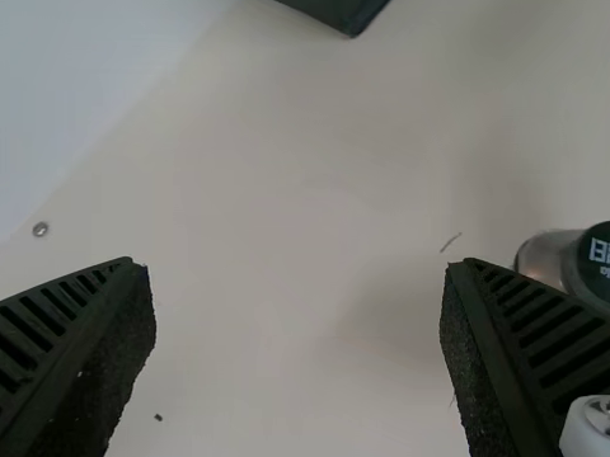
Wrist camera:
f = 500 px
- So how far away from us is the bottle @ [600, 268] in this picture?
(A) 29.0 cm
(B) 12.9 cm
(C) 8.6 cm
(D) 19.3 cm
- (D)
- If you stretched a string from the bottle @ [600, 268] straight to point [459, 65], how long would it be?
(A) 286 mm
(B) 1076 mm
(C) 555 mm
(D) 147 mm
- (A)
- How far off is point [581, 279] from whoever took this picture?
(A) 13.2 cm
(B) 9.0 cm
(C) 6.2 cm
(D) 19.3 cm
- (D)
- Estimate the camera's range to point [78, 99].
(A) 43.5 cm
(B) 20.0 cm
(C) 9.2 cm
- (A)
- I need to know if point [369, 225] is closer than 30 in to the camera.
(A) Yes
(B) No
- (A)
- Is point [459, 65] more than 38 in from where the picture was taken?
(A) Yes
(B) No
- (B)
